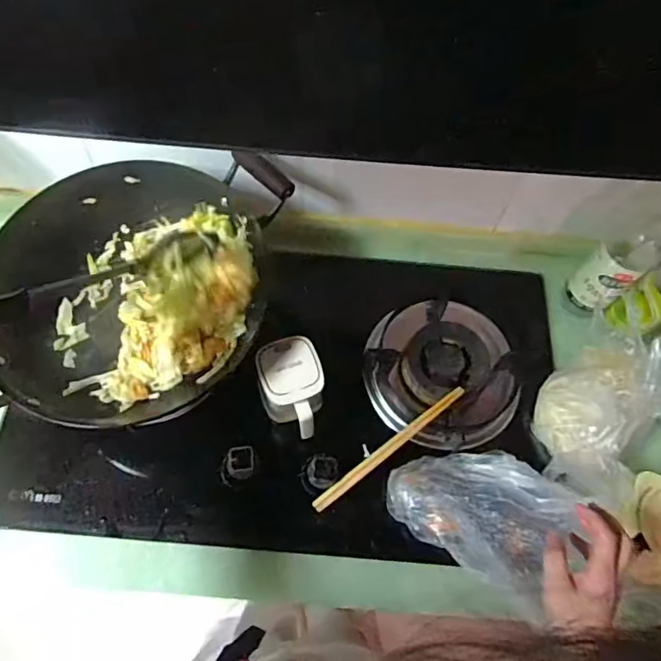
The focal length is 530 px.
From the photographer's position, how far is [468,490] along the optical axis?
2.106ft

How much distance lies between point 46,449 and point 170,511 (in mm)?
182

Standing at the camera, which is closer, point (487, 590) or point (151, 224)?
point (487, 590)

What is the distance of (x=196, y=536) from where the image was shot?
0.668 metres

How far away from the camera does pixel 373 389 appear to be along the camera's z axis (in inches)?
29.91

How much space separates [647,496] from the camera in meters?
0.622

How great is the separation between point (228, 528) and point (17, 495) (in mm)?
270

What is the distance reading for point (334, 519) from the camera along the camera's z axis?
2.276 feet

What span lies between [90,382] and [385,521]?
410 millimetres

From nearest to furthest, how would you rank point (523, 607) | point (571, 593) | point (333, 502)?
point (571, 593), point (523, 607), point (333, 502)

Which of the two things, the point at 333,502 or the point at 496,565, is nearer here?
the point at 496,565

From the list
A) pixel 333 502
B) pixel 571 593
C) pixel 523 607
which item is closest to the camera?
pixel 571 593

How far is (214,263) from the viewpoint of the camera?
616 mm

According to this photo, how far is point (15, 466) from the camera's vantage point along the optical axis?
2.231 feet

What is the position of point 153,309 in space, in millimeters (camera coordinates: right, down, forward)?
(-213, -25, 637)

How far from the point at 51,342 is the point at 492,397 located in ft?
1.926

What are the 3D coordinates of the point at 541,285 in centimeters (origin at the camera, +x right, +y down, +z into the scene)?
(33.6, -7.2, 84.0)

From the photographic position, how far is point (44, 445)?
69.2 cm

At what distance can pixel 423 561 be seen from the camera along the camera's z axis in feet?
2.179

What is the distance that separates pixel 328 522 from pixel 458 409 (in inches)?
9.03

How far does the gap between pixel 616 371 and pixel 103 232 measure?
2.317 feet

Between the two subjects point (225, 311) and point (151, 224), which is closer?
point (225, 311)

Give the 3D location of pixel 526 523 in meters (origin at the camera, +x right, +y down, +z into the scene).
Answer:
(0.228, 0.225, 0.619)
